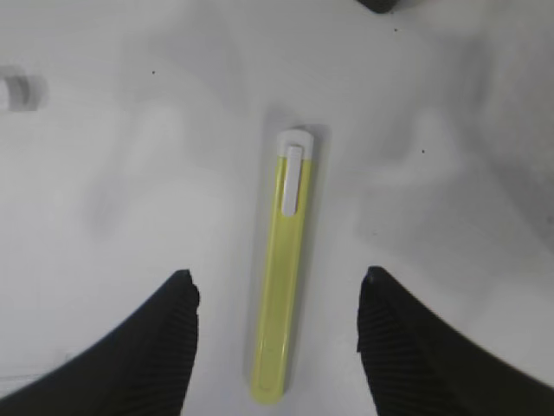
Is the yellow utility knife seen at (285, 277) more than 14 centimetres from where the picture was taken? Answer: yep
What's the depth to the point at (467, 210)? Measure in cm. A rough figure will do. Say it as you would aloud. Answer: nineteen centimetres
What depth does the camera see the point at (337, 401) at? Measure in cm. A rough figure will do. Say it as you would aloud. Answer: twenty centimetres
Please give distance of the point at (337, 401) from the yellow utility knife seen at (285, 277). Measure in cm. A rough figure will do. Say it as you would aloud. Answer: seven centimetres
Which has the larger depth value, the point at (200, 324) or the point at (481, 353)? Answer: the point at (200, 324)
